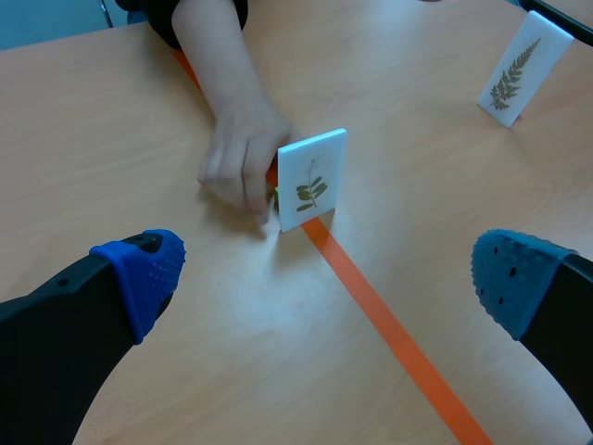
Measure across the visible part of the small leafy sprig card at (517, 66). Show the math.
Physical size ≈ 5.3 cm
Edges: (502, 56), (541, 83)
Size in pixels = sqrt((541 - 502)^2 + (83 - 56)^2) = 47 px
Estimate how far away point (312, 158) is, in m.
0.275
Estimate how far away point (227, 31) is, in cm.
37.3
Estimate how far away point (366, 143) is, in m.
0.400
